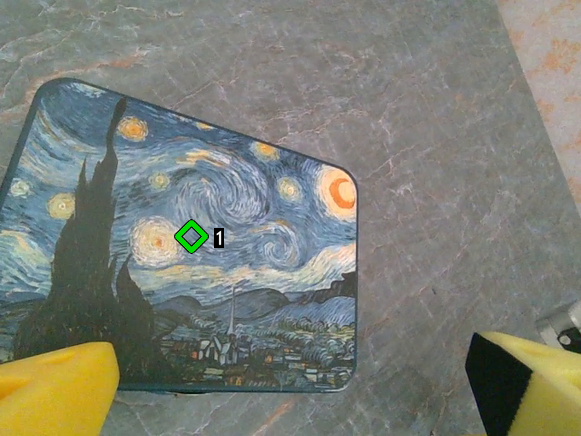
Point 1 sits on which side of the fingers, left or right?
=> left
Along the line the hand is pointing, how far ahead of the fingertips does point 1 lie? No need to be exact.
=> around 8cm
